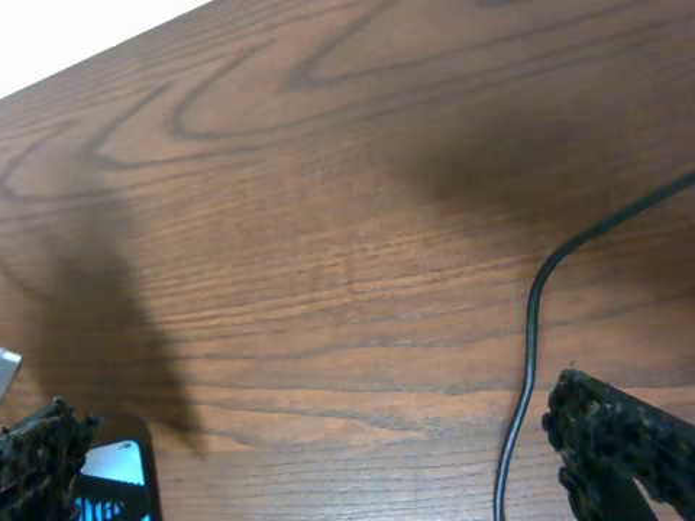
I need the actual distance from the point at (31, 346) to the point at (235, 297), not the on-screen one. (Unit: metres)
approx 0.192 m

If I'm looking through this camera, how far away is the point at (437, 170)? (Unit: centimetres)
It's roughly 28.9 cm from the lens.

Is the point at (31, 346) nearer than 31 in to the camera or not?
Yep

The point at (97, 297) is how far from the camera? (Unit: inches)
Maybe 13.6 in.

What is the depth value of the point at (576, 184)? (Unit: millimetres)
265 mm or so.

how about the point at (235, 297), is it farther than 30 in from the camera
Nope

